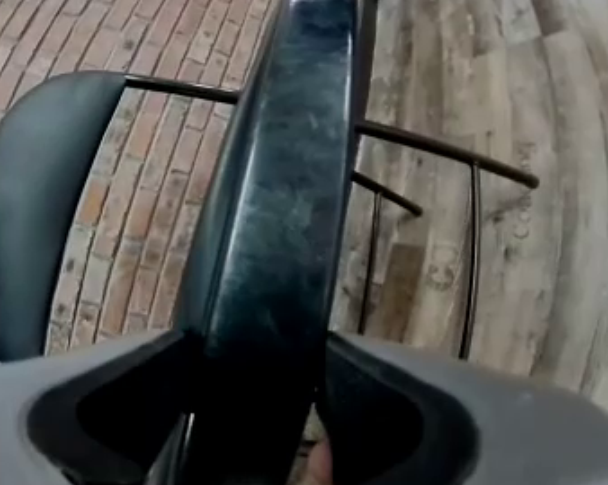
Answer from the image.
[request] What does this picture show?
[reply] A gripper with grey and black jaws is positioned around the edge of a dark padded seat with thin metal bars.
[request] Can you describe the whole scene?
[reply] A dark padded chair with thin metal bars fills much of the view, with the gripper's jaws on either side of its cushion. Behind it, a reddish brick pattern is on the left and weathered wood-look planks with faint lettering are on the right. The view looks tilted and slightly curved by the lens.
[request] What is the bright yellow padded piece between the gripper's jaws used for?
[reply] The padded piece between the jaws is black rather than bright yellow, and it looks like the seat of a chair.
[request] Using depth, how far is the surface at (114, 135) from the seat at (274, 203), in cm? Answer in a sentence.
[reply] It comes to 61.7cm.
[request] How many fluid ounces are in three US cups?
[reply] Three US cups are 24 US fluid ounces.
[request] How far is the seat at (274, 203) from me, looking through this camera, in cm? Answer in a sentence.
[reply] The camera is 9.7cm from the seat at (274, 203).
